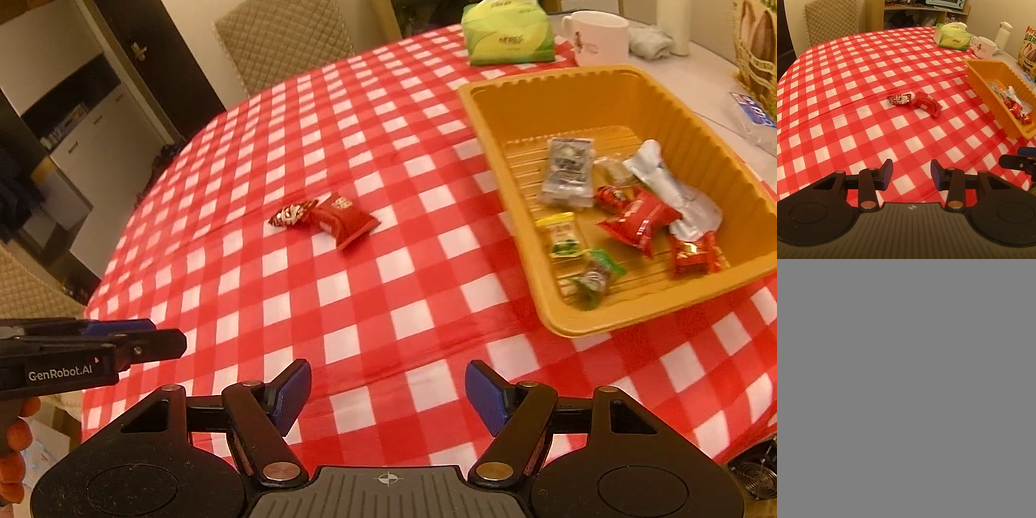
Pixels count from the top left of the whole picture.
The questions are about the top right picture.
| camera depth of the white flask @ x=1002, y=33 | 20.7 inches |
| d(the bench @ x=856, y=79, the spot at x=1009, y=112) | 15.0 inches |
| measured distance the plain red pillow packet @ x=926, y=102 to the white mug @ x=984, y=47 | 16.2 inches |
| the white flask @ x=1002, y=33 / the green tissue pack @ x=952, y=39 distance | 13.7 inches |
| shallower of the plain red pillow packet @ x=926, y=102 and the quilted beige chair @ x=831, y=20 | the plain red pillow packet |
